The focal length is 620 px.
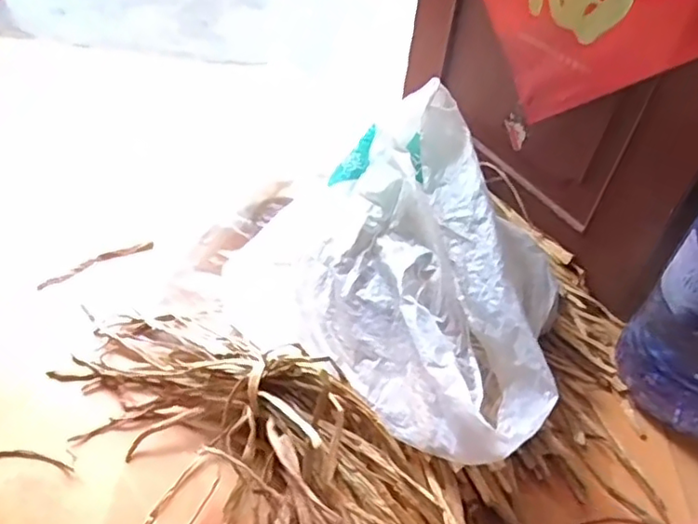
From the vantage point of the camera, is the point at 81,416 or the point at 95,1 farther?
the point at 95,1

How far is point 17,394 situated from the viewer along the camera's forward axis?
0.890 meters

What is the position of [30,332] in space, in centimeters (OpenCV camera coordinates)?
(-48.3, 10.7, 95.0)

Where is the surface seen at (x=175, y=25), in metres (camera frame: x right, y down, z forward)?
(-0.456, -0.621, 1.643)

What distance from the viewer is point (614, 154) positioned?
39.16 inches

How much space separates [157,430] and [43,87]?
0.968 metres

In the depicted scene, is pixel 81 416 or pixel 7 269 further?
pixel 7 269

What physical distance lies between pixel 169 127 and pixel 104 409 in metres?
0.652

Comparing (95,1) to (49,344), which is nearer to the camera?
(49,344)

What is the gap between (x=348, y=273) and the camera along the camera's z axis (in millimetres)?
942

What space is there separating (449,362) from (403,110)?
0.492 m

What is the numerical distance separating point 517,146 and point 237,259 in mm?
546

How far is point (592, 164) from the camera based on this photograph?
3.356 feet

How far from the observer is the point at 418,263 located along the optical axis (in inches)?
34.96

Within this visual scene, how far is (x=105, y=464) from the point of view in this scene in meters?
0.826

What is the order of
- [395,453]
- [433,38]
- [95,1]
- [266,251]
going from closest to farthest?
[395,453]
[266,251]
[433,38]
[95,1]

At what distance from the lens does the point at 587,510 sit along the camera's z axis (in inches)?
32.27

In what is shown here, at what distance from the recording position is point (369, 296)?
0.925 meters

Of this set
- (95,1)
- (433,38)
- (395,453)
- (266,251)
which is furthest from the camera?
(95,1)

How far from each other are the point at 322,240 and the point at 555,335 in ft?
1.364

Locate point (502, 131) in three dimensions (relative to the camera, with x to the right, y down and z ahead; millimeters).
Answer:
(281, -239, 1139)

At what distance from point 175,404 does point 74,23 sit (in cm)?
120.6

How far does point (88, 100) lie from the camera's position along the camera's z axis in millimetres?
1406
